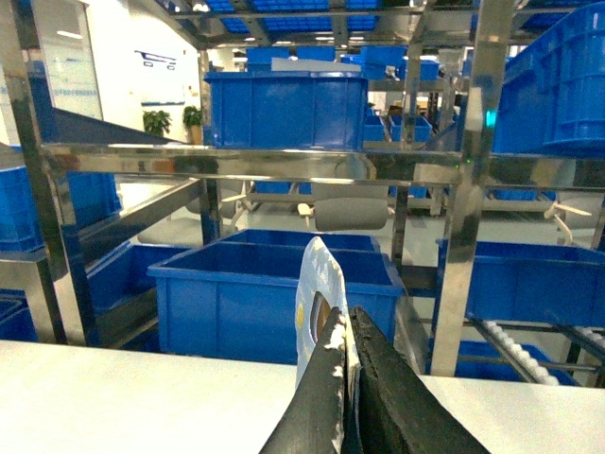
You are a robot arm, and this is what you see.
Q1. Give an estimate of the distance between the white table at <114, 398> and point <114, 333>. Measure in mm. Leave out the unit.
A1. 295

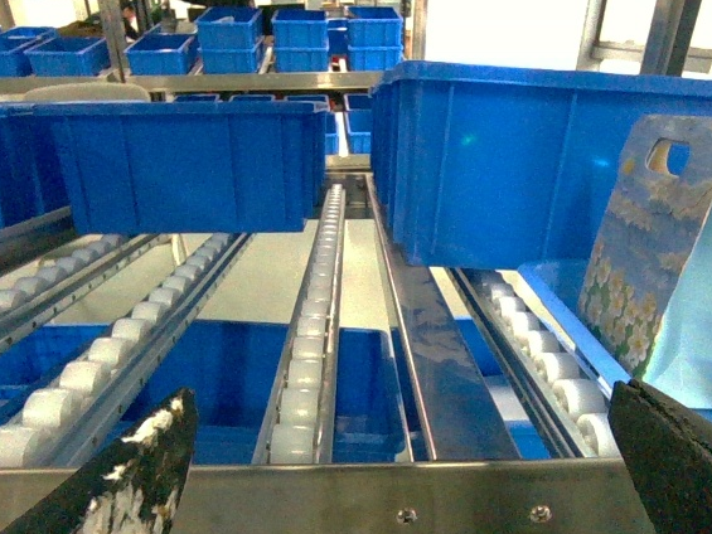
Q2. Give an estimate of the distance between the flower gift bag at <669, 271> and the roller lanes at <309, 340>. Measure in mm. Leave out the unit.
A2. 239

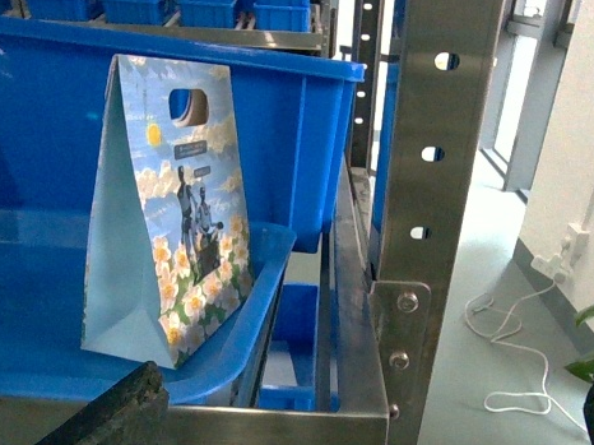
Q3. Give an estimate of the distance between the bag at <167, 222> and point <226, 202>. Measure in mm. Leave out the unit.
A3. 72

